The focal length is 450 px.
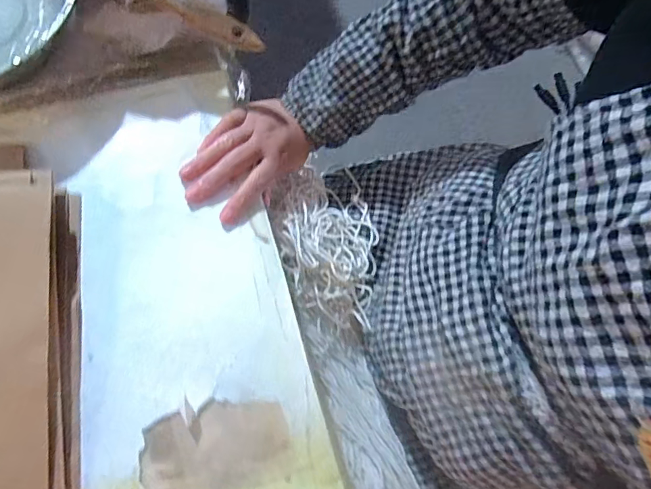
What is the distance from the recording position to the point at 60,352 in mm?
328

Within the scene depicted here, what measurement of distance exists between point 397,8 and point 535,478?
1.186 ft

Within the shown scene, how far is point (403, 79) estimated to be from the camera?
0.404m

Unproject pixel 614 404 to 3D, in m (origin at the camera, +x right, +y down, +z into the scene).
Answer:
(0.123, 0.069, 0.219)

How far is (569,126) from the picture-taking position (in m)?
0.246

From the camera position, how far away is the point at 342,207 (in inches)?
19.21

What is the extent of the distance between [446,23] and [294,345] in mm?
283

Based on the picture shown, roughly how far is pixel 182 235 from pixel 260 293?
0.285 ft

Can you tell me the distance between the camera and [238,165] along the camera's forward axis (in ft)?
1.312

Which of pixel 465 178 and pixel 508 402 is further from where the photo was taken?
pixel 465 178

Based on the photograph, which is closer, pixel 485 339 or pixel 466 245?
pixel 485 339

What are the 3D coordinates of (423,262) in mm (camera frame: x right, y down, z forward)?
(77, 14, 387)

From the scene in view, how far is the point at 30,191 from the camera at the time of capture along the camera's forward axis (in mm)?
339

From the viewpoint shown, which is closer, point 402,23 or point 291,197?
point 402,23

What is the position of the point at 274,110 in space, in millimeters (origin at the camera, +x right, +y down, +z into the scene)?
(-54, -134, 438)

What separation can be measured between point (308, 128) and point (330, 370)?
23.8 centimetres

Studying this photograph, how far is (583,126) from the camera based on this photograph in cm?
23.5

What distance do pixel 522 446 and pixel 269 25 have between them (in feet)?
4.473

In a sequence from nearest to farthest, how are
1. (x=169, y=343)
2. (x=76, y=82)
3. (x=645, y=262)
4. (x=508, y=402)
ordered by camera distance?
(x=645, y=262) → (x=508, y=402) → (x=169, y=343) → (x=76, y=82)

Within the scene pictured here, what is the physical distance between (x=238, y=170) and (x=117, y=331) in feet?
0.576

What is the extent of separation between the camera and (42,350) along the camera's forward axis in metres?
0.318

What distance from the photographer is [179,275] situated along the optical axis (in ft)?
1.236

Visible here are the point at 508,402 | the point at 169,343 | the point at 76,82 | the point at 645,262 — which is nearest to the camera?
the point at 645,262
